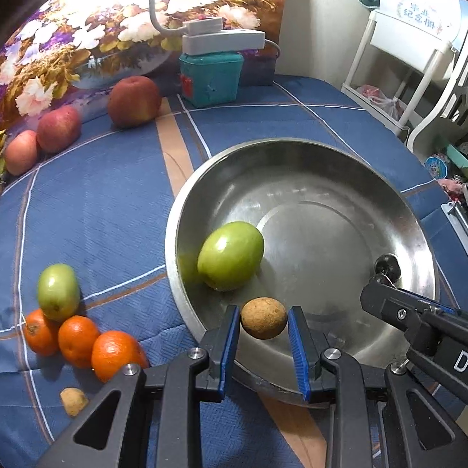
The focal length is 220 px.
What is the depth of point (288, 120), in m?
0.28
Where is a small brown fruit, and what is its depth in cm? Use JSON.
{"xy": [264, 318], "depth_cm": 11.3}
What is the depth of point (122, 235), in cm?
15.7
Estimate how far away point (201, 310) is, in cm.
12.4
